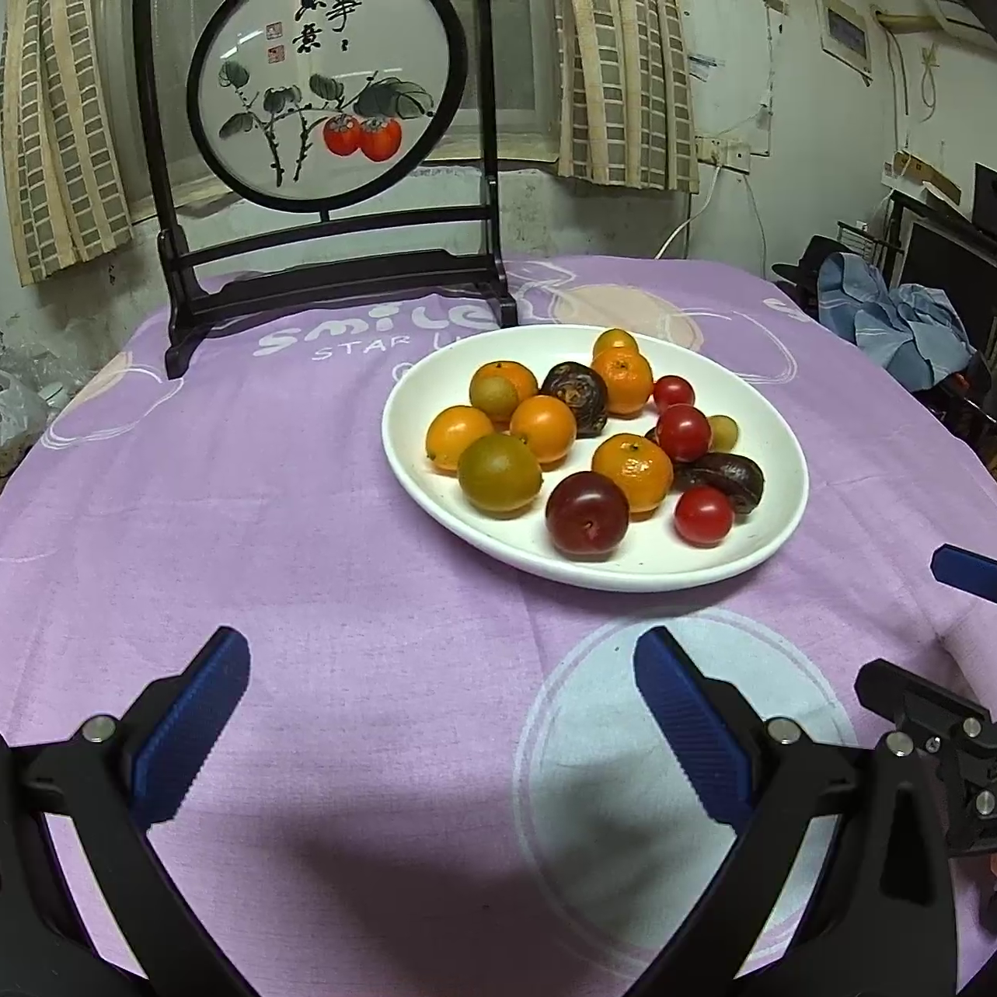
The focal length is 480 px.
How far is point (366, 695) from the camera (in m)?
0.179
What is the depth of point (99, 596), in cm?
21.0
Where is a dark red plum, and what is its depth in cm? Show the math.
Position in the image: (586, 515)
Opposite edges: (545, 516), (629, 516)
Span in the image = 629 - 545 = 84 px
Physical span ~ 3.7 cm
Distance from the camera = focal length * physical span / span in the image = 480 * 3.7 / 84 = 21.1 cm
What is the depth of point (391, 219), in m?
0.425
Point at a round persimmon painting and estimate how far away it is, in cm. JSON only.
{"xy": [328, 102], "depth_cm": 32.9}
